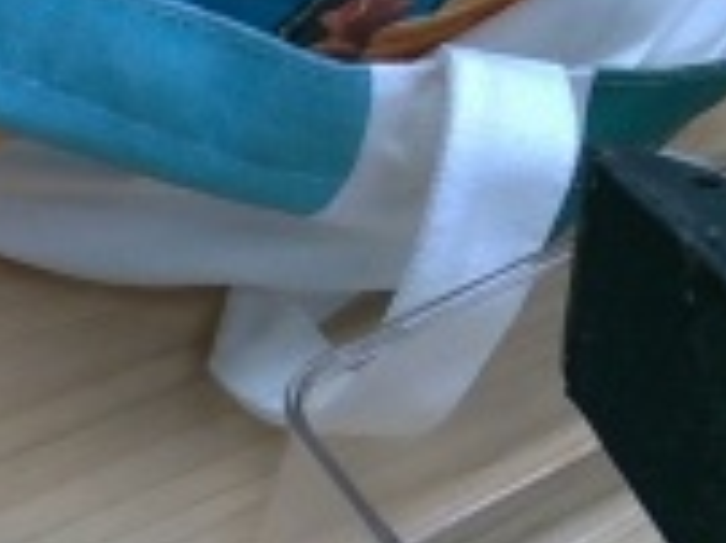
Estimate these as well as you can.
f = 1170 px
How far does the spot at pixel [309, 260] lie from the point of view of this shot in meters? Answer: That's 0.246 metres.
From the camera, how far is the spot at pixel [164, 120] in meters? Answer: 0.206 metres, roughly.
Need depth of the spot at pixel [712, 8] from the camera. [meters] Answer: Somewhere near 0.316 metres.
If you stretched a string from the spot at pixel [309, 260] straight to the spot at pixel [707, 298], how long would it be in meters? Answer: 0.160 metres or so.
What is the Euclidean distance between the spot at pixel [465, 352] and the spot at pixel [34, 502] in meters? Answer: The distance is about 0.097 metres.
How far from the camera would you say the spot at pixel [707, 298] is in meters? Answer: Approximately 0.090 metres.
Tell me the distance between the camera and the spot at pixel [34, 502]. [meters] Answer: I'd say 0.241 metres.
